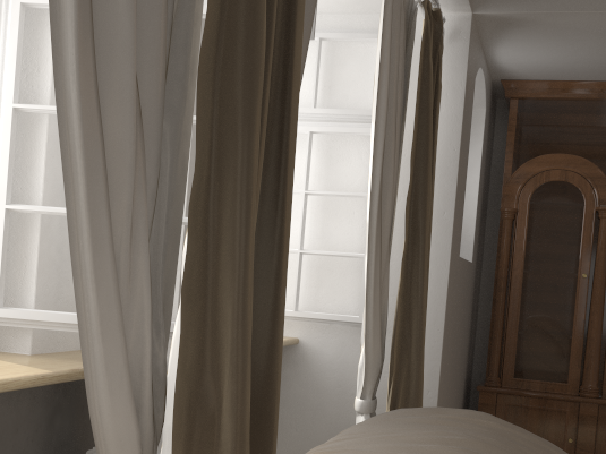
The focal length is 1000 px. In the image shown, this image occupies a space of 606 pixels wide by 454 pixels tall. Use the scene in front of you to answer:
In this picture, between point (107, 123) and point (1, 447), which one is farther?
point (1, 447)

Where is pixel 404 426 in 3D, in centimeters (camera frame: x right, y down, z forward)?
(13, 25, 128)

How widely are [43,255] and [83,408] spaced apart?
1.86 ft

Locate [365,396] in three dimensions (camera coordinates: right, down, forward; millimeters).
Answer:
(247, 675, 3995)

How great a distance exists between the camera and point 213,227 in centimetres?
168

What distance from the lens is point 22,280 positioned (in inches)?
107

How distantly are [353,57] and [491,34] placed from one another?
2.32 feet

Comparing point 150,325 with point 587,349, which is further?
point 587,349

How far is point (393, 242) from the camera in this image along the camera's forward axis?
460 centimetres

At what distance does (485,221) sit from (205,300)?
16.2 feet

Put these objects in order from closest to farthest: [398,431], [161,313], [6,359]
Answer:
[398,431] < [161,313] < [6,359]

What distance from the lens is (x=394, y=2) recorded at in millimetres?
3662

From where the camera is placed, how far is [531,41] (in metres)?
5.03

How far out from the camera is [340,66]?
15.5 feet

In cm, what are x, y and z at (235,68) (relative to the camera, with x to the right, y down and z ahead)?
(-11, -26, 167)

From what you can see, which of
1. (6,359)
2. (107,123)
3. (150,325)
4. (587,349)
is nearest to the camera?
(107,123)

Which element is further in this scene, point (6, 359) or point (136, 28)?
point (6, 359)

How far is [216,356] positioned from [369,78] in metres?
3.17

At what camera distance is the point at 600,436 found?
18.6 feet

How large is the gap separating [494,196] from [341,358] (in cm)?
227

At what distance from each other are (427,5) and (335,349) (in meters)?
1.57

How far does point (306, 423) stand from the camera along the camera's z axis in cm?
464

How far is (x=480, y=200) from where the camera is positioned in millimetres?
5935
